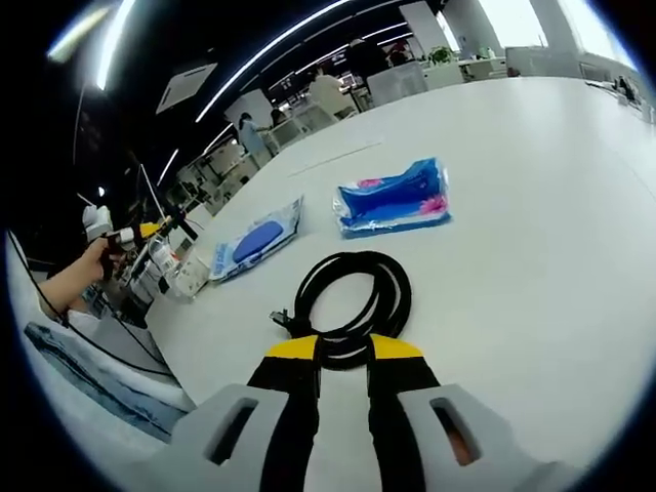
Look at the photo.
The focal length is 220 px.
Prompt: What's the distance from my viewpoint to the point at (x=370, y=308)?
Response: 161 millimeters.

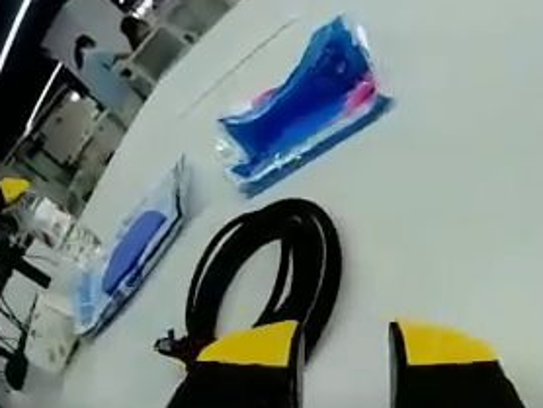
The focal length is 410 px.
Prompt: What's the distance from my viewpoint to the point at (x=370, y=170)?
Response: 204 millimeters.

